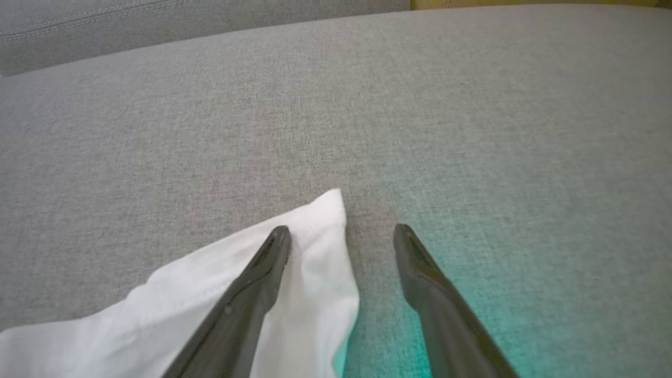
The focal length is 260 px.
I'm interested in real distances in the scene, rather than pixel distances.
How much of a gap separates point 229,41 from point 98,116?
9.2 centimetres

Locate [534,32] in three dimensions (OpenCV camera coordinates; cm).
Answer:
(11.8, -10.6, 14.8)

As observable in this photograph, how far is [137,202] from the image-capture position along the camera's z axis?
0.387 feet

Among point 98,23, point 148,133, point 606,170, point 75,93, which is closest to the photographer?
point 606,170

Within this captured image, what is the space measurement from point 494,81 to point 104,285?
20.5 cm

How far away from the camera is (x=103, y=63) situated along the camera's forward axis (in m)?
0.17

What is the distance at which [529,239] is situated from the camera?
9.6 centimetres

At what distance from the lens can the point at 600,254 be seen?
3.64 inches

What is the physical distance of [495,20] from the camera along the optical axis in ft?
0.51

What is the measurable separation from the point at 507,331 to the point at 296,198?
9.1 cm

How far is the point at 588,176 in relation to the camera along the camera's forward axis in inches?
4.17

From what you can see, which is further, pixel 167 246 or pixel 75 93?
pixel 75 93

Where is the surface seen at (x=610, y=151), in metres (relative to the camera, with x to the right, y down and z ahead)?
(0.122, -0.026, 0.110)

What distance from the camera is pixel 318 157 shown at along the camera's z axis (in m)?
0.12

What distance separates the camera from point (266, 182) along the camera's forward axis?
0.12m

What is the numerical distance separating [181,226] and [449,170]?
11.7 cm

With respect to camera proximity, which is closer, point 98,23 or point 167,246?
point 167,246

